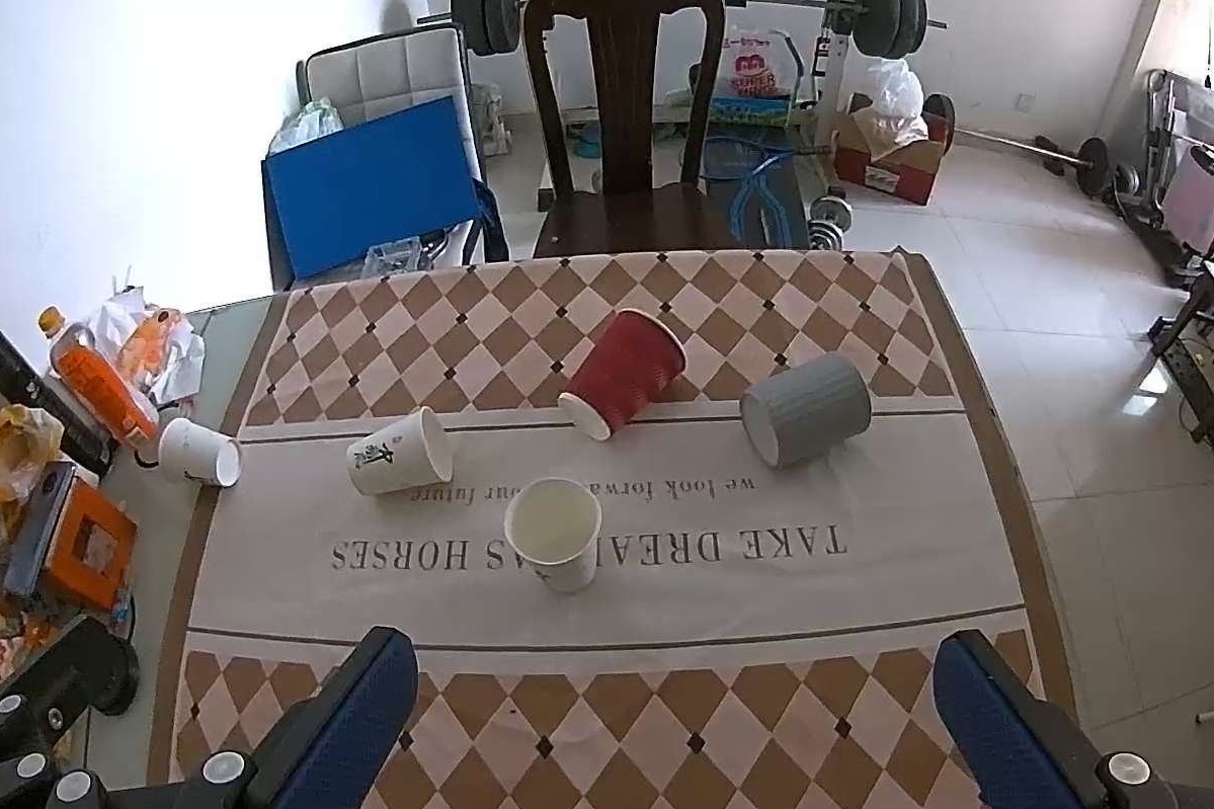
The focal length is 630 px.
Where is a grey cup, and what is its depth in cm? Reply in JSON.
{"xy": [806, 409], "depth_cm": 53.6}
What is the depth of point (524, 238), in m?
1.86
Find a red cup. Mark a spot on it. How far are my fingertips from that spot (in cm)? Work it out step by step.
Where the fingertips would meet: at (679, 628), depth ≈ 12.9 cm
Red cup: at (625, 373), depth ≈ 56.3 cm
Ahead = object depth - fingertip depth = 56.3 - 12.9 = 43.4 cm
Right of the fingertips ≈ -4.6 cm
Down from the fingertips ≈ -11.2 cm
Total distance = √(ahead² + right² + down²) = √(43.4² + (-4.6)² + (-11.2)²) = 45.1 cm
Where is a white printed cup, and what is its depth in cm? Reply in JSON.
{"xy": [401, 453], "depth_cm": 51.8}
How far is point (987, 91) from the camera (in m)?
2.12
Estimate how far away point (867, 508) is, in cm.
56.5
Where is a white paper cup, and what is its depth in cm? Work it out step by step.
Location: (554, 533)
Edges: (503, 531), (598, 539)
Apparent span = √((598 - 503)² + (539 - 531)²) = 95 px
Actual span ≈ 7.3 cm
Distance = focal length × actual span / apparent span = 630 × 7.3 / 95 = 48.4 cm
